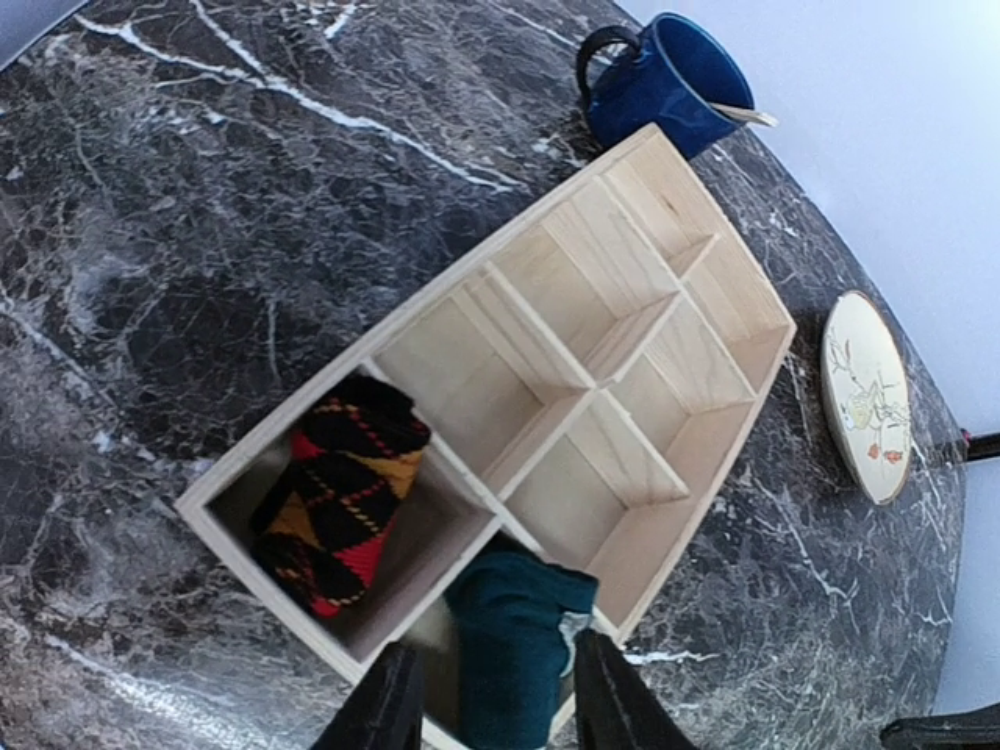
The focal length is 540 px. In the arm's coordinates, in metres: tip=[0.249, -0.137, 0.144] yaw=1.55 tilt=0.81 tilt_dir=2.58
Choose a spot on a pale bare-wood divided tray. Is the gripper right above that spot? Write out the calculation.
Pale bare-wood divided tray: pixel (636, 335)
Going straight down, the gripper lands at: (368, 593)
Error right in the picture ~ 0.127 m
Error up in the picture ~ 0.110 m
Picture right, in the arm's axes = (cos(yaw), sin(yaw)) = (cos(1.55), sin(1.55)) = (0.021, 1.000)
Picture up, in the arm's axes = (-sin(yaw), cos(yaw)) = (-1.000, 0.021)
Move = error right * picture right + error up * picture up = 0.127 * (0.021, 1.000) + 0.110 * (-1.000, 0.021) = (-0.107, 0.129) m
Goal = tip + move = (0.249, -0.137) + (-0.107, 0.129) = (0.142, -0.008) m
Length of the move = sqrt((-0.107)**2 + 0.129**2) = 0.168 m
Lined up (within 0.02 m)? 0.168 >= 0.02, so no
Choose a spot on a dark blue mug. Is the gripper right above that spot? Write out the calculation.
Dark blue mug: pixel (685, 55)
Going straight down, the gripper lands at: (368, 593)
Error right in the picture ~ 0.186 m
Error up in the picture ~ 0.315 m
Picture right, in the arm's axes = (cos(yaw), sin(yaw)) = (cos(1.55), sin(1.55)) = (0.021, 1.000)
Picture up, in the arm's axes = (-sin(yaw), cos(yaw)) = (-1.000, 0.021)
Move = error right * picture right + error up * picture up = 0.186 * (0.021, 1.000) + 0.315 * (-1.000, 0.021) = (-0.311, 0.193) m
Goal = tip + move = (0.249, -0.137) + (-0.311, 0.193) = (-0.062, 0.056) m
Length of the move = sqrt((-0.311)**2 + 0.193**2) = 0.366 m
Lined up (within 0.02 m)? 0.366 >= 0.02, so no
